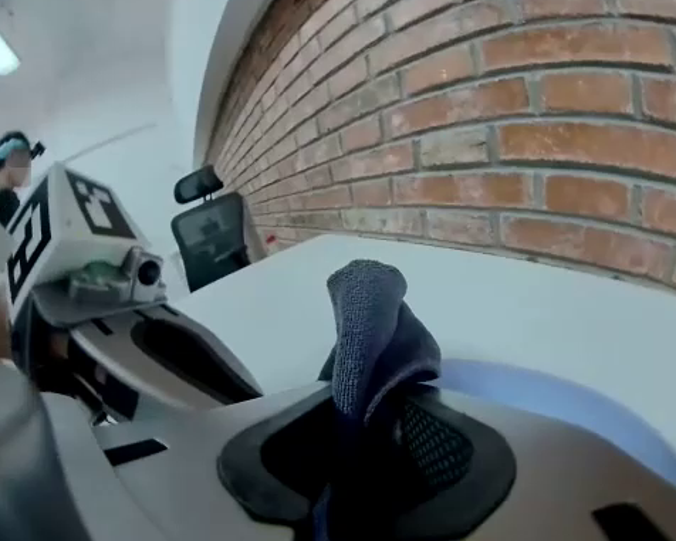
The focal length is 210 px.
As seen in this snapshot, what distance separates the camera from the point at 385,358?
0.303 feet

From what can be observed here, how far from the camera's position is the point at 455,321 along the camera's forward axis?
192 mm

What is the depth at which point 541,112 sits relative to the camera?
0.147 metres

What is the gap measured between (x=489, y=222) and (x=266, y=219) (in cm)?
96.6

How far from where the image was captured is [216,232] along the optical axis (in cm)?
113.4

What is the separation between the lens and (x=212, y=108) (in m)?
0.869

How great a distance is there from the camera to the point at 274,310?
0.310 metres

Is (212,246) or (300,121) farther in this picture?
(212,246)

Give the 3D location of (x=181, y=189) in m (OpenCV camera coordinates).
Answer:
(-0.954, -0.482, 1.135)

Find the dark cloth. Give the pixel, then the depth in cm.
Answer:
[371,324], 9.2 cm

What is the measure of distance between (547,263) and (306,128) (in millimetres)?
589

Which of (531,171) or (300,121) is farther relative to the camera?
(300,121)

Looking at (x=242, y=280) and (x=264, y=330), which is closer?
(x=264, y=330)

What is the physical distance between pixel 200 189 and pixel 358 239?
1.161 meters

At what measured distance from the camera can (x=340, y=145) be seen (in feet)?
1.441

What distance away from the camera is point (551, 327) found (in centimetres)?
13.8

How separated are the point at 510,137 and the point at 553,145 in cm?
5.4

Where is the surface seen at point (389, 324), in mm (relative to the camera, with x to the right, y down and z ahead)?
(23, 25, 94)
